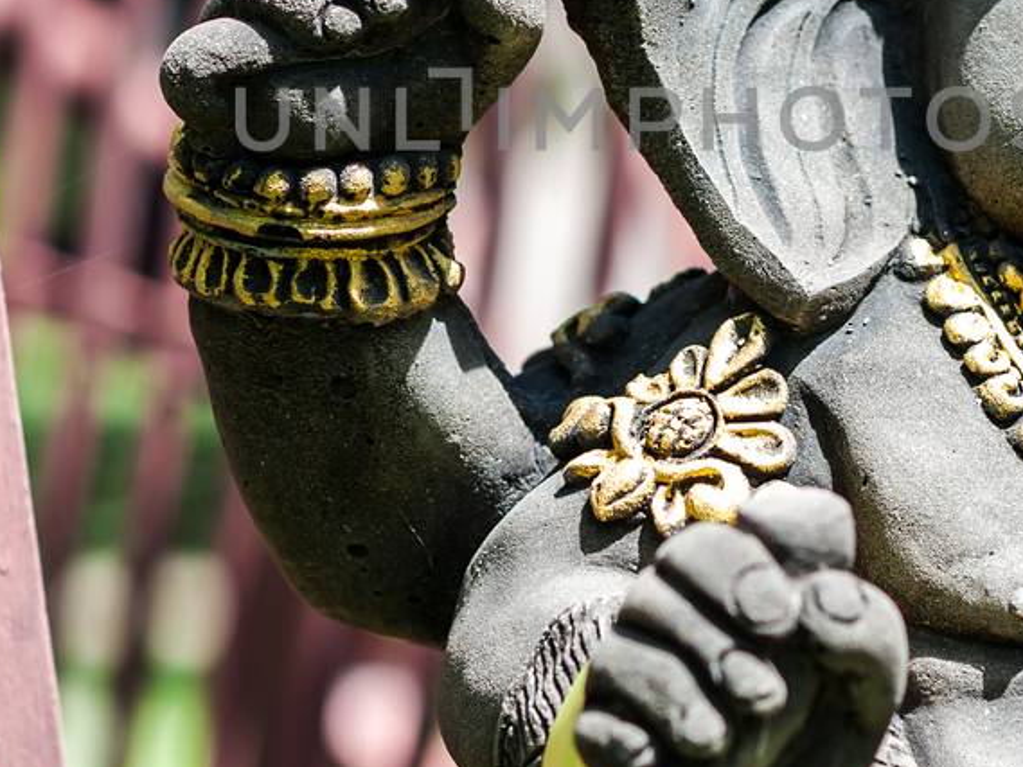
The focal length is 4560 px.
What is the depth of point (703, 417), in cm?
108.6
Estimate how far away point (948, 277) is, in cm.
110.5
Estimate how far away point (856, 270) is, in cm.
109.7
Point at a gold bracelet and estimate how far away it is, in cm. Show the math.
Location: (315, 236)
Edges: (182, 227), (450, 241)
Size in the image = sqrt((450 - 182)^2 + (241 - 227)^2) = 268 px
Physical size: about 6.3 cm
Depth = focal length * physical size / size in the image = 4560 * 6.3 / 268 = 107.2 cm
